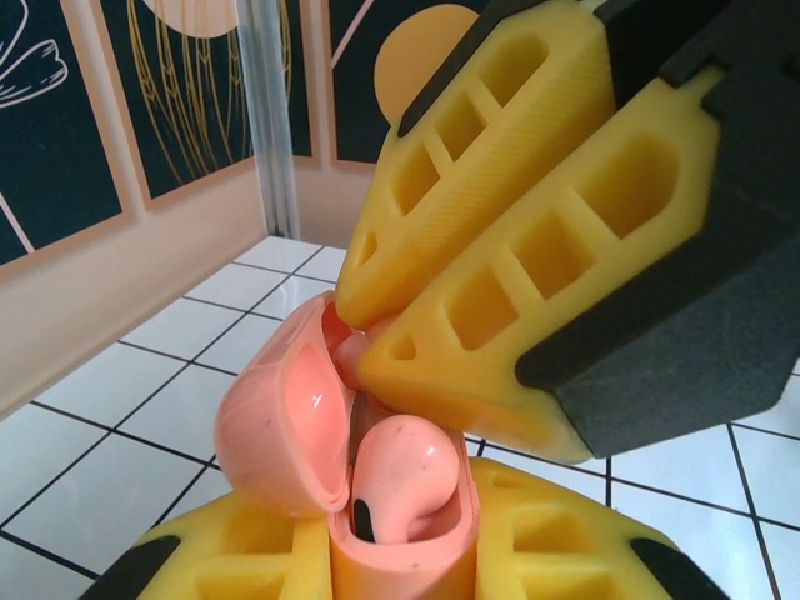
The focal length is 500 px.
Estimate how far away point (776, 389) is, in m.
0.074
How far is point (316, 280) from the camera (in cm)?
64.8
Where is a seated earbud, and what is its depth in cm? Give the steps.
Position in the image: (406, 461)
Opposite edges: (353, 480), (456, 480)
Apparent size = 456 - 353 = 103 px
True size ≈ 1.5 cm
Distance from the camera = focal length * true size / apparent size = 500 * 1.5 / 103 = 7.3 cm
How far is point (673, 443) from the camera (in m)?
0.415
